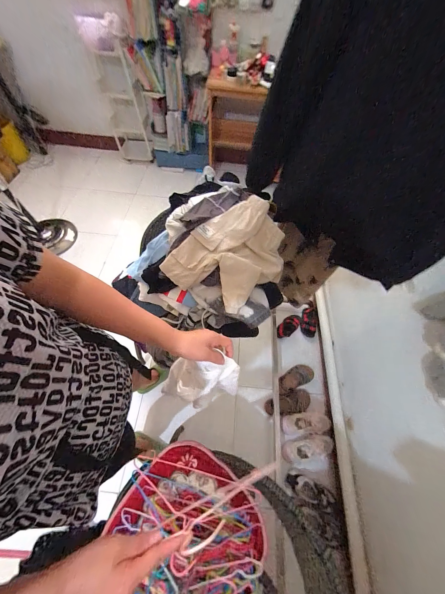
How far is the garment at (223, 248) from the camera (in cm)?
63.4
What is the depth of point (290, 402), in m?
1.18
